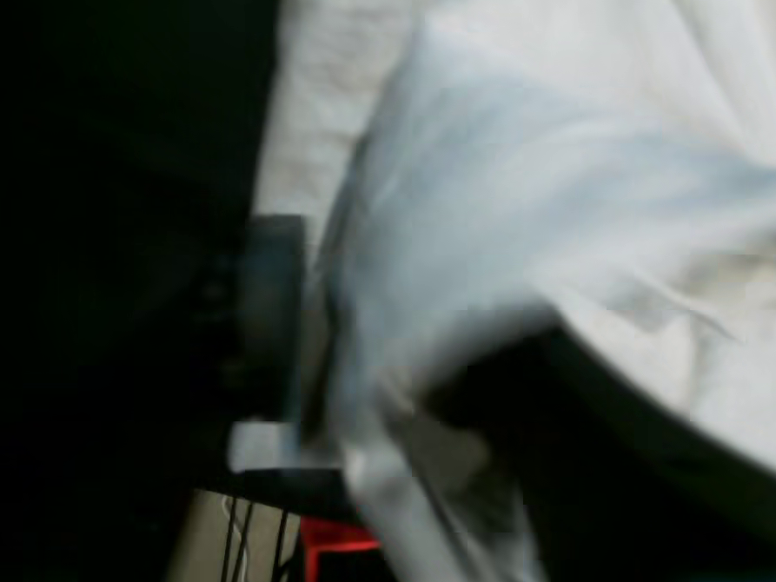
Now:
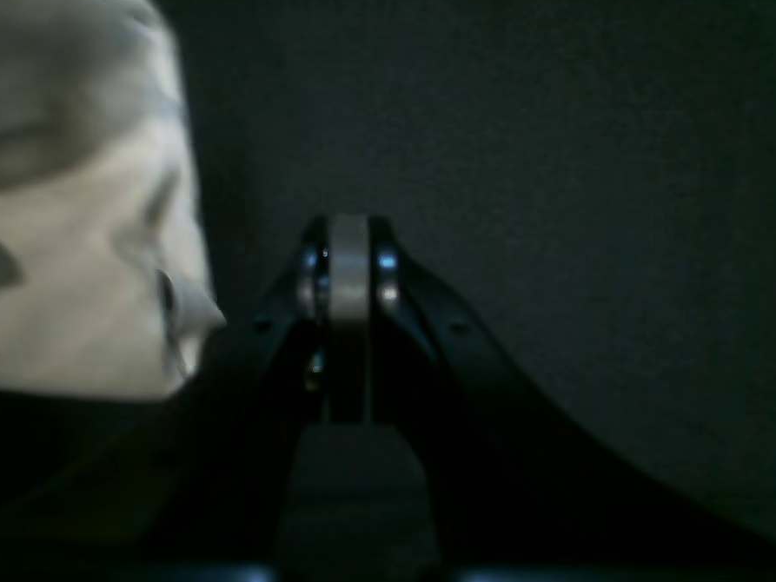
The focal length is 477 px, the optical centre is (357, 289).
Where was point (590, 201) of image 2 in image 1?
out of view
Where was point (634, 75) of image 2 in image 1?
out of view
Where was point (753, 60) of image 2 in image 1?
out of view
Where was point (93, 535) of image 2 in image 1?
on the gripper
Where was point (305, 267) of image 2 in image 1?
on the gripper
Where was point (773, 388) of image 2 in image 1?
out of view
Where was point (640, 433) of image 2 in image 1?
out of view
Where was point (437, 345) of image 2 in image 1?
on the gripper
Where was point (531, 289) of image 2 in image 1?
out of view
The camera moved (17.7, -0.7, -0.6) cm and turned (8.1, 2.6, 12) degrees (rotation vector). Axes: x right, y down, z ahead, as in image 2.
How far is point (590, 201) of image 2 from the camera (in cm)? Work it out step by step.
In image 1: out of view, so can't triangulate
Depth by eye ~ 20.1 cm
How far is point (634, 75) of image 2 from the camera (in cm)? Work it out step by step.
In image 1: out of view, so can't triangulate
Depth by eye ~ 19.9 cm
